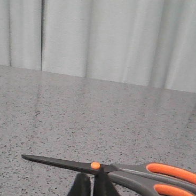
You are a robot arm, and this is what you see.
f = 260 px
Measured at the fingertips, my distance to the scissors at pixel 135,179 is 159 mm.
